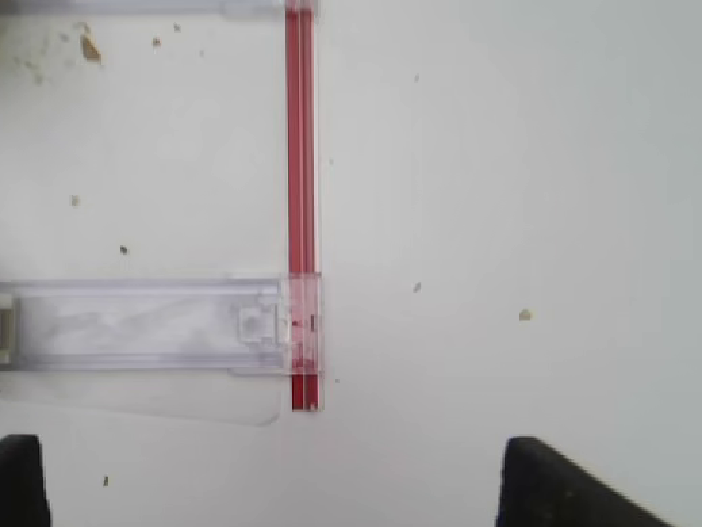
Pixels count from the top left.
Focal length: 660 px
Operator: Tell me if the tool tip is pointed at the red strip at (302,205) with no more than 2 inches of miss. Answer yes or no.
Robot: Yes.
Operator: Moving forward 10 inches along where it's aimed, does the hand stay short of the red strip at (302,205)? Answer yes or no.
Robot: No.
